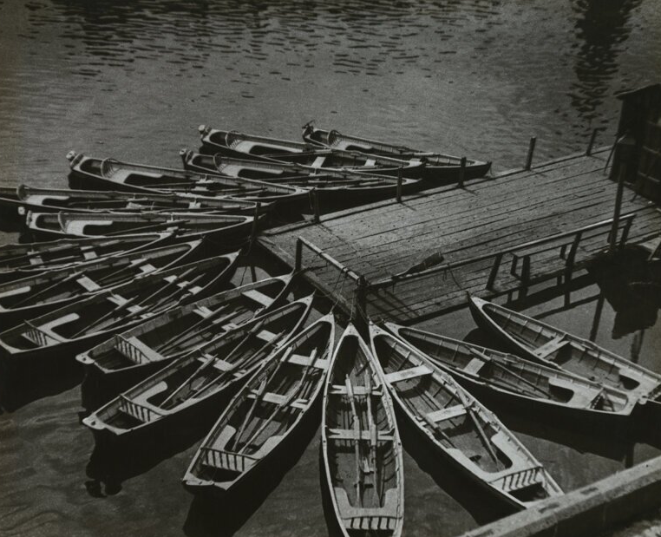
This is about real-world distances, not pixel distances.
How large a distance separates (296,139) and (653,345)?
83.2 ft

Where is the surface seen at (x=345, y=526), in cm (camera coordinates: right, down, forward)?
(33, 551, 1395)

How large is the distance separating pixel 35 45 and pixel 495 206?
42.5m

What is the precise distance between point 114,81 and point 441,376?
38.4 meters

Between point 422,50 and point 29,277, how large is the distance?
44.4m

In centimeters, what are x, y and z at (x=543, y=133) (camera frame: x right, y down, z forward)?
(1381, -877, 4215)

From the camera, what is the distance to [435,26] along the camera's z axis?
63685 mm

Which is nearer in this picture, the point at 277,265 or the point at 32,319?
the point at 32,319

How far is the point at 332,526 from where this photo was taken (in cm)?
1537

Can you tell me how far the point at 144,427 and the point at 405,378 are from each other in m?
7.15

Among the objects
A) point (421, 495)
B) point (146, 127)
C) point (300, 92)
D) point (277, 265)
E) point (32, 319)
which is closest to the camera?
point (421, 495)

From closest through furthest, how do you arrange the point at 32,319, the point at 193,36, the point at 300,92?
the point at 32,319 → the point at 300,92 → the point at 193,36

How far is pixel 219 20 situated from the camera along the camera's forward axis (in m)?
61.9

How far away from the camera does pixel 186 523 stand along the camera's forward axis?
15.5 meters

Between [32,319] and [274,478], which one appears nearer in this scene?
[274,478]

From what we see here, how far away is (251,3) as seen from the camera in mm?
66575

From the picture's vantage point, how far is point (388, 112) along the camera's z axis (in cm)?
4501

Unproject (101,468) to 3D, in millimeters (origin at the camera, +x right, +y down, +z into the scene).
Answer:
(-5897, 5151, 16824)

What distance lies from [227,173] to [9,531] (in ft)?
65.3

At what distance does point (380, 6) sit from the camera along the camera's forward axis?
68655mm

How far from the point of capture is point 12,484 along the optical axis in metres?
16.5

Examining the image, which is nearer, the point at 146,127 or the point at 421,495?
the point at 421,495

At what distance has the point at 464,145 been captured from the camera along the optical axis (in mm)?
40263
